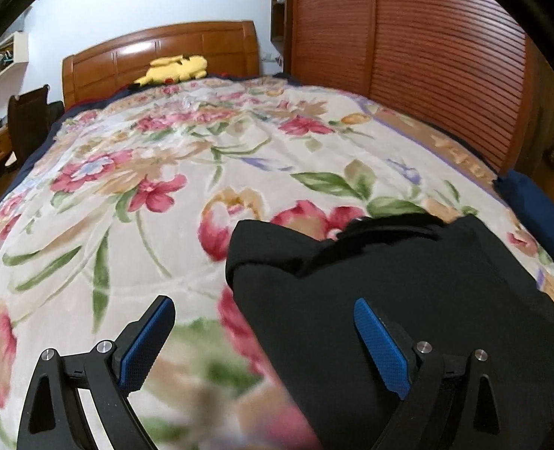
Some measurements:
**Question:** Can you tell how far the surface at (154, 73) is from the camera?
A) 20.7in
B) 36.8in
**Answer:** B

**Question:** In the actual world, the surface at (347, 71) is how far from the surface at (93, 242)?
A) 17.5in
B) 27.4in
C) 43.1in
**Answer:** C

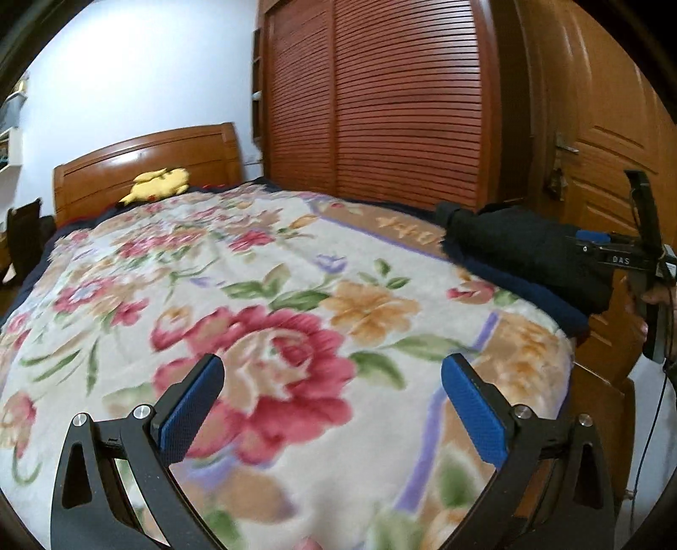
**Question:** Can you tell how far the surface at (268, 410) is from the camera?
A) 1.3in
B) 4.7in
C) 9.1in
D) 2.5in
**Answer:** C

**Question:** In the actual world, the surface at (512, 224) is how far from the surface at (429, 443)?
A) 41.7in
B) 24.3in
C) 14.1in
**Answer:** C

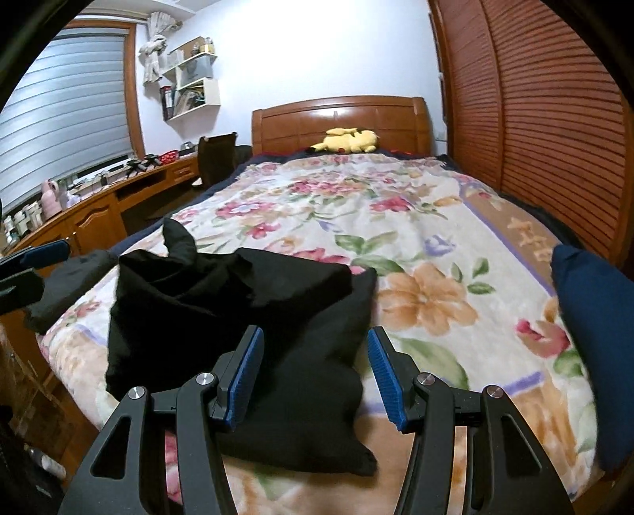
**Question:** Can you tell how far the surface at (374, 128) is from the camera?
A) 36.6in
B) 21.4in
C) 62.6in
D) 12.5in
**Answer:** C

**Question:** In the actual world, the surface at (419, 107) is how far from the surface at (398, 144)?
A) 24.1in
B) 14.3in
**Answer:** B

